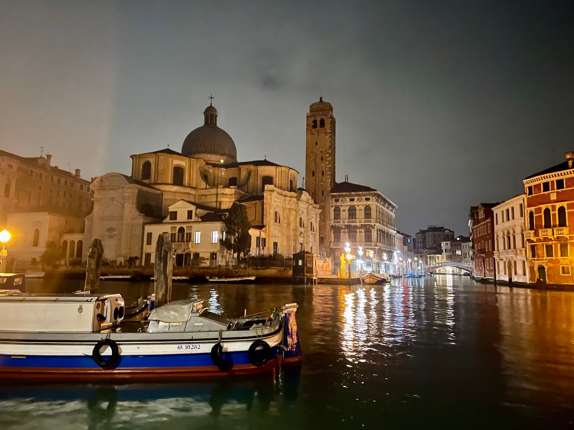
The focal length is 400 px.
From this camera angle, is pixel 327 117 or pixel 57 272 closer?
pixel 57 272

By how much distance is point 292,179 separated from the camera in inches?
2329

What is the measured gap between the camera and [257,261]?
44688 mm

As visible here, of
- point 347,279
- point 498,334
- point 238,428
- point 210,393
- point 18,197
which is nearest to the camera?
point 238,428

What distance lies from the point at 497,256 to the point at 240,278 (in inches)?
1211

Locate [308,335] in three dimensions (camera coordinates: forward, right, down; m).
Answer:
(13.40, 0.74, 4.03)

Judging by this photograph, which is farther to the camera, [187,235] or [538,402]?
[187,235]

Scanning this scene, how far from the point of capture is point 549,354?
10.8 m

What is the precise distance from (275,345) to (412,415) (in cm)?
345

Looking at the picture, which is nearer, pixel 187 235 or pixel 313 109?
pixel 187 235

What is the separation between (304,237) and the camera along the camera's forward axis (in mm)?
57000

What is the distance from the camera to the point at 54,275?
46844mm

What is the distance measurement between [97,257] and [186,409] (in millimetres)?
16054

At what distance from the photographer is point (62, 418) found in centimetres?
694

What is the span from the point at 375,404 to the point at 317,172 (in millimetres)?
58793

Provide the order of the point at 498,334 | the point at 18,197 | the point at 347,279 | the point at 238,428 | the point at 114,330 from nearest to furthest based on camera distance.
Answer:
1. the point at 238,428
2. the point at 114,330
3. the point at 498,334
4. the point at 347,279
5. the point at 18,197

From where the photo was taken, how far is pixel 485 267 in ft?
179

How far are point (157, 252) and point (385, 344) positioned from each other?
10.2 metres

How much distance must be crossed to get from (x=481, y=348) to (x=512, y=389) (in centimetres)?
360

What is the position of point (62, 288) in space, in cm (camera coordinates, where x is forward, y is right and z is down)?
(3100, -1737, 566)

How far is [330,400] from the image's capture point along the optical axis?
763cm

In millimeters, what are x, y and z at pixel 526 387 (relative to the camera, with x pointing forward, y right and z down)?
(8234, 4932, 3545)

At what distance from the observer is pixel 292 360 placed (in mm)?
9961
